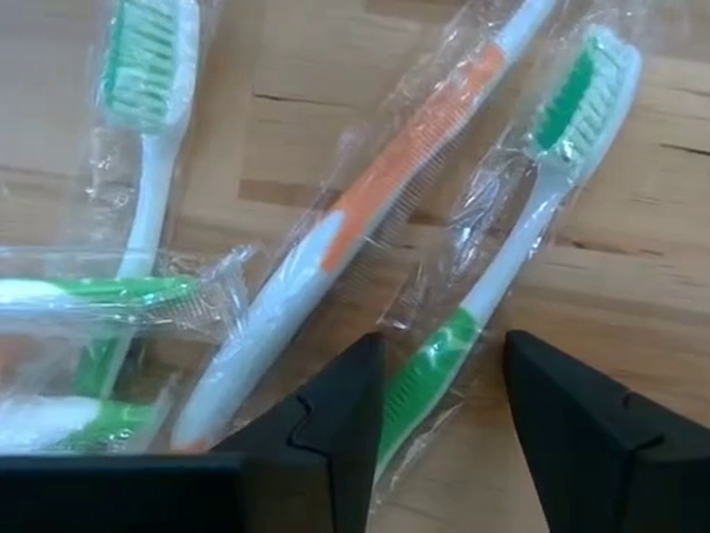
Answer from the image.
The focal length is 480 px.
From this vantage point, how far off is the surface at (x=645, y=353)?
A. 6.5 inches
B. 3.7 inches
B.

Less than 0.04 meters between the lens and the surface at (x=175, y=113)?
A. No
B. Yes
A.

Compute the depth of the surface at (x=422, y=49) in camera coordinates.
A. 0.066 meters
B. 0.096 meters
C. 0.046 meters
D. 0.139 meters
B.

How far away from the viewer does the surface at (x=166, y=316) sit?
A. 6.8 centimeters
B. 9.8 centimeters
B.

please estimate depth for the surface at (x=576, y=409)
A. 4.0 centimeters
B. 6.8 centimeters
B.

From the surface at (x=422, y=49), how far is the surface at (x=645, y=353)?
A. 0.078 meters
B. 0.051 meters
A.

